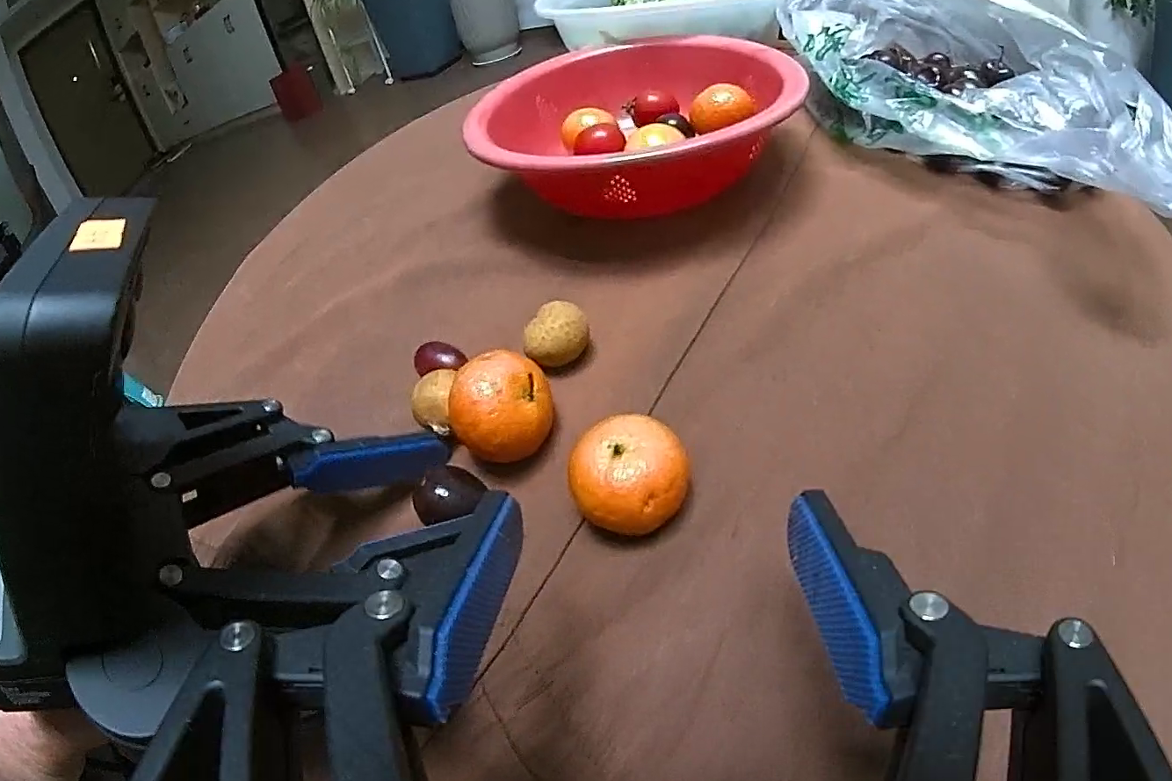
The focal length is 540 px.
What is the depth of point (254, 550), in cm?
17.3
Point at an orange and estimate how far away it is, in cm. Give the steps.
Position in the image: (627, 473)
Edges: (567, 474), (690, 474)
Span in the image = 690 - 567 = 123 px
Actual span ≈ 3.7 cm
Distance = focal length * actual span / span in the image = 540 * 3.7 / 123 = 16.2 cm
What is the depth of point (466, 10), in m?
1.876
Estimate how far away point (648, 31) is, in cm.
33.3
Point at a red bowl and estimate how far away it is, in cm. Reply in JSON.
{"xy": [515, 124], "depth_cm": 30.5}
